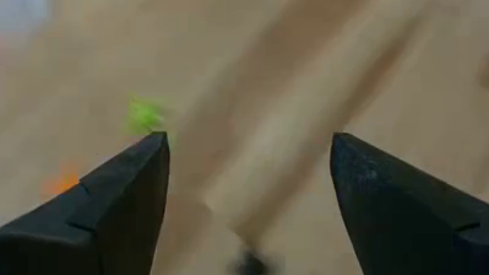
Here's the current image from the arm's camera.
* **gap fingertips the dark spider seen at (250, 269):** 0.149 metres
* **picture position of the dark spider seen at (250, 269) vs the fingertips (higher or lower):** lower
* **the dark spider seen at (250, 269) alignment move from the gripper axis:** 0.008 metres right, 0.124 metres down
